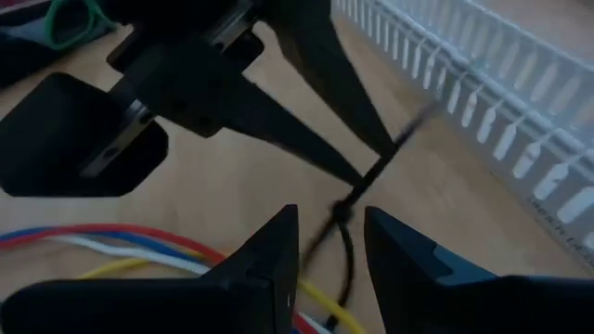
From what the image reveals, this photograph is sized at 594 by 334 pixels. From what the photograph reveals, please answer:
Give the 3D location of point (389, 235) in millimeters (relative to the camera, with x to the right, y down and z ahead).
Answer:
(24, 17, 79)

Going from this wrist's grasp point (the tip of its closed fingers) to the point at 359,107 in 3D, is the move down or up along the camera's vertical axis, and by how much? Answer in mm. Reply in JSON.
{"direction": "up", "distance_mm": 42}

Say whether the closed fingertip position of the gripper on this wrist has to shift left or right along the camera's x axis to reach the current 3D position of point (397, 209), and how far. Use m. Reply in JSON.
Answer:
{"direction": "right", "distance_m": 0.046}

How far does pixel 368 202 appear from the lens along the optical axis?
180mm

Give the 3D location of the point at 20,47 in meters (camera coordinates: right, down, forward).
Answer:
(-0.316, -0.137, 0.340)

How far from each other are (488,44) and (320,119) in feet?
0.43

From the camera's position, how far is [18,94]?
1.085 feet

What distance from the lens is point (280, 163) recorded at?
210 millimetres

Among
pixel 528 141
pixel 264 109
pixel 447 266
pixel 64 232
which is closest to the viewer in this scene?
pixel 447 266

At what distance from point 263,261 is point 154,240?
14.7cm

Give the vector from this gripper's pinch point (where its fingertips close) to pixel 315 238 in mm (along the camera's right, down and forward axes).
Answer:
(-2, 21, 63)

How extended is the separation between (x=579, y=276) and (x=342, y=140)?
0.470 feet

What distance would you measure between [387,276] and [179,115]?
0.09 metres

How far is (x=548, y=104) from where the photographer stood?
0.627 ft

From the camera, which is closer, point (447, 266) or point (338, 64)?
point (447, 266)

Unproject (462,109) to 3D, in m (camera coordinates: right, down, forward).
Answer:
(0.102, -0.037, 0.189)

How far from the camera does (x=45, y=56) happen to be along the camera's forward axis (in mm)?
353

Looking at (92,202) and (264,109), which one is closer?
(264,109)

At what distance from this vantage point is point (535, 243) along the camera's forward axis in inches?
5.94

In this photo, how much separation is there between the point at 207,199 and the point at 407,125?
0.481ft

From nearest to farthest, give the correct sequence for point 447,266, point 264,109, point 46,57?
point 447,266, point 264,109, point 46,57

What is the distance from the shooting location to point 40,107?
9.7cm

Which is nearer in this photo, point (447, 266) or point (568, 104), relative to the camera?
point (447, 266)

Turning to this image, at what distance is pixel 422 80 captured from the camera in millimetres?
219

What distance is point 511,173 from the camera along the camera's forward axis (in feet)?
0.56

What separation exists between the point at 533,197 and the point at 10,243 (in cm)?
32.7

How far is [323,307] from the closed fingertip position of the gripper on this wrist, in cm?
6.3
